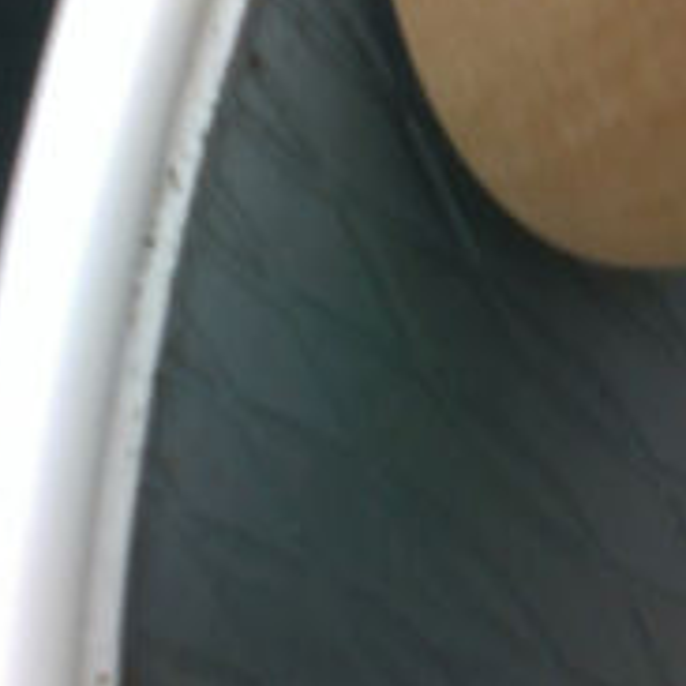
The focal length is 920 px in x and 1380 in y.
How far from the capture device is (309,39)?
0.346ft

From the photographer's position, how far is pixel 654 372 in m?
0.12

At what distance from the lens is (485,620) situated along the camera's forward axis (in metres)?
0.11

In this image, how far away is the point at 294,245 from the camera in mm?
105

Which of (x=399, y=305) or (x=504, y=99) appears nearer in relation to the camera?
(x=504, y=99)

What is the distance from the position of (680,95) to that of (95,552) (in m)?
0.07

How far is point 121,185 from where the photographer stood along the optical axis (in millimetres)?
96

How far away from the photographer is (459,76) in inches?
3.45

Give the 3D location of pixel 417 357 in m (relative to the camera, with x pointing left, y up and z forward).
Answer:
(-0.009, -0.001, 0.108)

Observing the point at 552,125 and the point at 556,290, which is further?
the point at 556,290

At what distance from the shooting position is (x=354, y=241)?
0.351 feet

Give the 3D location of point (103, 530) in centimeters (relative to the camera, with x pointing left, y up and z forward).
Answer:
(2.5, -1.3, 9.7)

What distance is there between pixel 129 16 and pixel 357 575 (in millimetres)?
48

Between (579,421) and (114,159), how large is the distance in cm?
5.9

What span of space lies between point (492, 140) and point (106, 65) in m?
0.04

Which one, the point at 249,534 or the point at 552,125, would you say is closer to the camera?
the point at 552,125

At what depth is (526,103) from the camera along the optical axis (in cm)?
7.9

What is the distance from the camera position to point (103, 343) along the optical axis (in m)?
0.10

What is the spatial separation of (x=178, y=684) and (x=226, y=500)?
0.047 feet

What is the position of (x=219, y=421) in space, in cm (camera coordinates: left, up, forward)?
(1.4, -0.6, 10.3)
